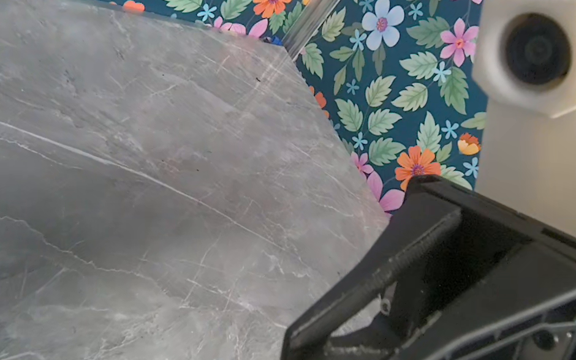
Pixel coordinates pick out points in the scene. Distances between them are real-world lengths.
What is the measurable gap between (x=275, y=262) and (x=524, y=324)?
1.313 feet

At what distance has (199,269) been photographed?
0.434 m

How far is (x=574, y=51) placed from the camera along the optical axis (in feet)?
0.361

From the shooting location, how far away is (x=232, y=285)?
0.448 metres

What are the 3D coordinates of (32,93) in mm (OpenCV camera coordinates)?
(-256, -82, 436)

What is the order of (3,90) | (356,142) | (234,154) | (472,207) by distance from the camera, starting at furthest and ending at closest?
(356,142), (234,154), (3,90), (472,207)

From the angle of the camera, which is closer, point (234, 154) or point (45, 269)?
point (45, 269)

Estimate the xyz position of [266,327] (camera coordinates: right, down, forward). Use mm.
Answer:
(-21, 147, 441)

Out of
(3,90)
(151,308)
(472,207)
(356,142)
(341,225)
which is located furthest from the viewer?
(356,142)

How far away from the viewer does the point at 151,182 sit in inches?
18.16

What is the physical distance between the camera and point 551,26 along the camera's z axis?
0.368 feet

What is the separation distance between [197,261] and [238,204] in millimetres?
101

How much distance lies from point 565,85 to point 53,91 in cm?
47.4

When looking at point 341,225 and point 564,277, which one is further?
point 341,225

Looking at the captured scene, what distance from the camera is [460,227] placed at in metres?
0.150

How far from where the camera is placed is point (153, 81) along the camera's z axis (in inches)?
21.79

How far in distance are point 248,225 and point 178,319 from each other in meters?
0.147

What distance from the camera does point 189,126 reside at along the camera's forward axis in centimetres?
54.5

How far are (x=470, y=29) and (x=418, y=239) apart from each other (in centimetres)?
63.0

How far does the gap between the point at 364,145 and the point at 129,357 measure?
580 mm

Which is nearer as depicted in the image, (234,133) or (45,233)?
(45,233)

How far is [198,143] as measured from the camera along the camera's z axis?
1.764ft

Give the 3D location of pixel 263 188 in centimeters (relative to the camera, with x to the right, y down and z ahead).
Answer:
(-3.3, 1.1, 56.4)
